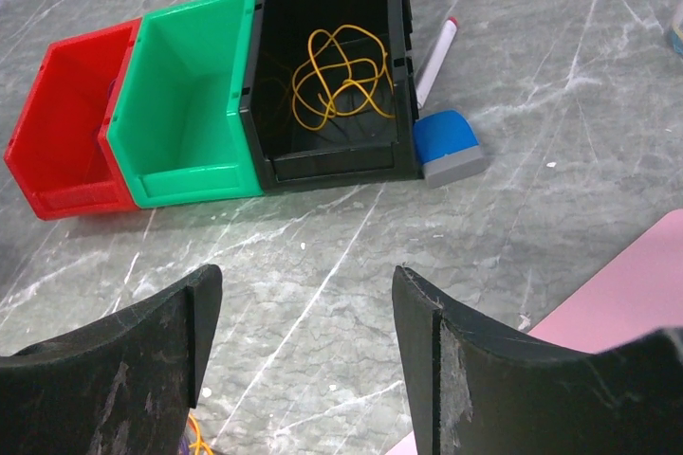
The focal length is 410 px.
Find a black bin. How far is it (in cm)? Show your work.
Pixel: (359, 151)
Opposite edges: (241, 97), (414, 85)
Size in the image = √((414 - 241)² + (97 - 85)²) = 173 px
Actual size ≈ 12.3 cm
Distance = focal length × actual size / size in the image = 410 × 12.3 / 173 = 29.2 cm
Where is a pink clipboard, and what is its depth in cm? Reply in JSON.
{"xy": [650, 293], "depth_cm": 24.1}
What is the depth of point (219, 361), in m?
0.313
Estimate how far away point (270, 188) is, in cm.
32.4
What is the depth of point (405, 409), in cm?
26.0
